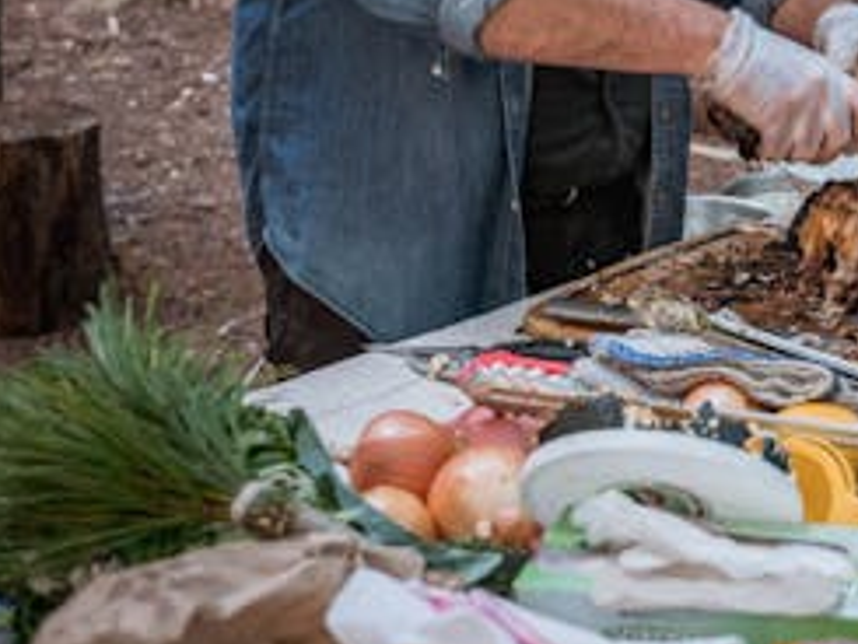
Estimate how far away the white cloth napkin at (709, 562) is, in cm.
146.9
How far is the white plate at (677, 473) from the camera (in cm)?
162.2
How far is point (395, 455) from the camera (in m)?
1.757
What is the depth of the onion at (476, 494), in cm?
166.8
